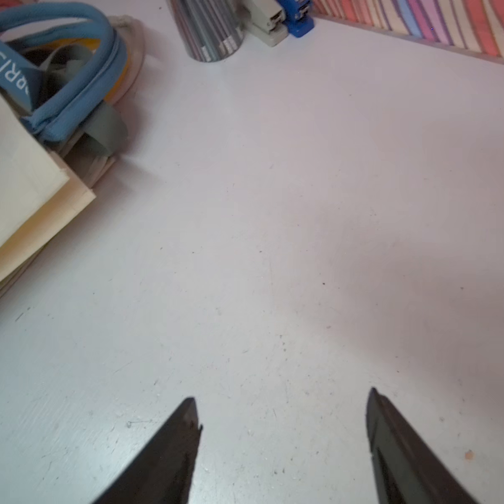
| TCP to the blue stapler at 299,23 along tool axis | 412 millimeters |
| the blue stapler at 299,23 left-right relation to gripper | right |
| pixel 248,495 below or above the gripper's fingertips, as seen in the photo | below |
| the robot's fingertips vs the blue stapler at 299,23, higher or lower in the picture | lower |
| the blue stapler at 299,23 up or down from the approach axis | up |
